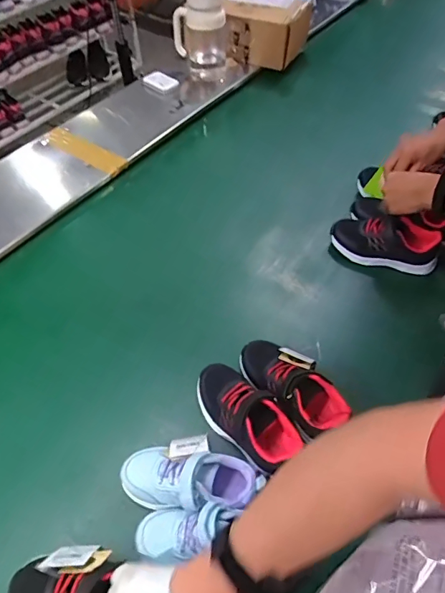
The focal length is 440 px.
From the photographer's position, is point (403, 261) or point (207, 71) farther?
point (207, 71)

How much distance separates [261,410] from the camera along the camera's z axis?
1.941ft

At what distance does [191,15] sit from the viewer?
3.748 ft

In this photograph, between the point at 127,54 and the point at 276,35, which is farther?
the point at 127,54

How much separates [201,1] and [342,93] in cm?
69.4

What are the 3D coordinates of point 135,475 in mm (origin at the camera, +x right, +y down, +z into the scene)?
(-111, 229, 570)

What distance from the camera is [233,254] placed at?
1.13 meters

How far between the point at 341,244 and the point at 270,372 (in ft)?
1.11

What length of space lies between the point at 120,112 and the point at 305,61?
721 mm

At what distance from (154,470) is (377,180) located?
0.73 m

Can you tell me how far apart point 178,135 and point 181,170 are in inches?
3.63

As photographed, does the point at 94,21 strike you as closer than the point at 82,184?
No

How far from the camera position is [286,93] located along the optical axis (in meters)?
1.39

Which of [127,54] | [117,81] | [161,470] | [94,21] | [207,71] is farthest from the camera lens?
[117,81]

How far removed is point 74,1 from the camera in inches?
76.75

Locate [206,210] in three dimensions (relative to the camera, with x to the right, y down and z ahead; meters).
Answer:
(-0.040, -0.219, 1.120)

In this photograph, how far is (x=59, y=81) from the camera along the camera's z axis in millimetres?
2298

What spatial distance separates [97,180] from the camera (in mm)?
1004

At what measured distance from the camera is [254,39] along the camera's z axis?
1.31m

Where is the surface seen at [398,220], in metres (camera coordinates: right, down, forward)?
(0.328, -0.142, 0.829)

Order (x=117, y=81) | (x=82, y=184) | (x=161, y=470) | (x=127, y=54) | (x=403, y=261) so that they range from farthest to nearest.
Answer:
1. (x=117, y=81)
2. (x=127, y=54)
3. (x=82, y=184)
4. (x=403, y=261)
5. (x=161, y=470)

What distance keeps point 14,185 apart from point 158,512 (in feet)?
2.62

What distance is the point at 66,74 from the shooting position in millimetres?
2305
